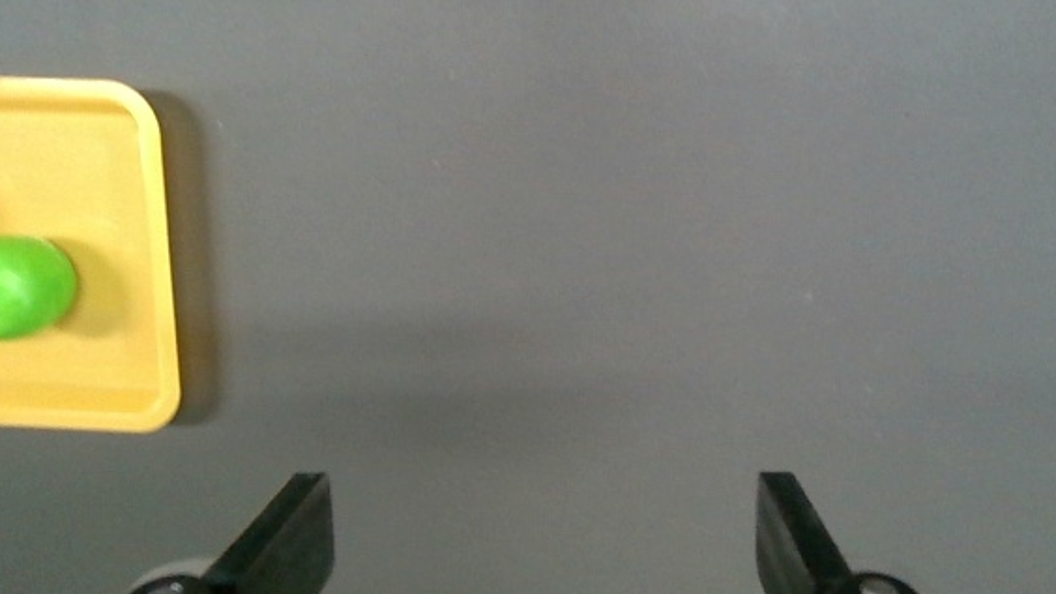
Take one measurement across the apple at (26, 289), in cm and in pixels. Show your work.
Physical span ≈ 7.2 cm
Edges: (26, 237), (26, 334)
Span in the image = 334 − 237 = 97 px
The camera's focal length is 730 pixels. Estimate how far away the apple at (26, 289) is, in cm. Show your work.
Distance from the camera = focal length × physical span ÷ span in the image = 730 × 7.2 ÷ 97 = 54.2 cm
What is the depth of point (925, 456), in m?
0.555
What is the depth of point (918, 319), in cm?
53.7
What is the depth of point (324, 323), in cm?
56.2
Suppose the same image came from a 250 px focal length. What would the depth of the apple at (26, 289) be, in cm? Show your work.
Distance from the camera = focal length × physical span ÷ span in the image = 250 × 7.2 ÷ 97 = 18.6 cm
